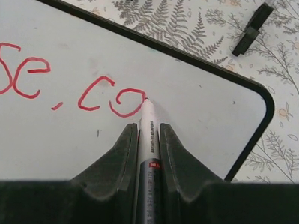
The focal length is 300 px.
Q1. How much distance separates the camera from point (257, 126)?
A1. about 20.2 cm

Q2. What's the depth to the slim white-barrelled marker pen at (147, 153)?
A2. about 12.1 cm

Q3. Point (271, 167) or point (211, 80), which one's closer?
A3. point (211, 80)

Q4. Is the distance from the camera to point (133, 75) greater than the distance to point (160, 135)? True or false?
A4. true

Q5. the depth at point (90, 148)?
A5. about 22.8 cm

